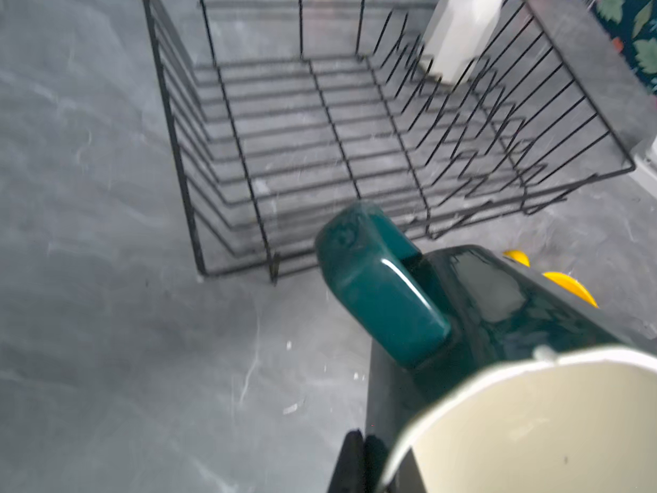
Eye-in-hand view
Identify the one closer to the camera: pixel (463, 360) or pixel (212, 158).
[A] pixel (212, 158)
[B] pixel (463, 360)

B

Based on this photo, what's the distance between pixel (321, 212) and pixel (158, 184)?
[A] 56.3 cm
[B] 9.1 cm
[C] 16.7 cm
[D] 30.6 cm

C

What's the camera's distance to pixel (523, 189)?
[A] 45.6 cm
[B] 29.2 cm

A

what's the real distance pixel (494, 231) to pixel (463, 360)
[A] 21.9 cm
[B] 12.1 cm
[C] 71.9 cm
[D] 39.7 cm

D

